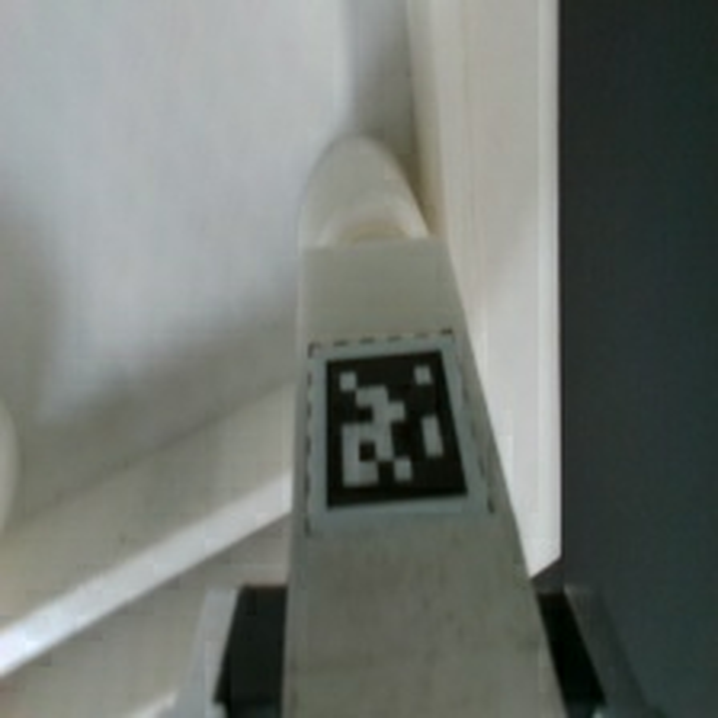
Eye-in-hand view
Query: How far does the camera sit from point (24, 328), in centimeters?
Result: 13.2cm
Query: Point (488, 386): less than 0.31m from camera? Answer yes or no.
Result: Yes
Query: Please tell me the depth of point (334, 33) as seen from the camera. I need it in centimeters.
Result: 12.6cm
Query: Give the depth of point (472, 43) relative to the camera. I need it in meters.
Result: 0.107m
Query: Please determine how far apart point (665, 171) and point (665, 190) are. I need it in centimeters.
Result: 0.4cm
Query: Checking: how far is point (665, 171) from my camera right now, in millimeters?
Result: 155mm
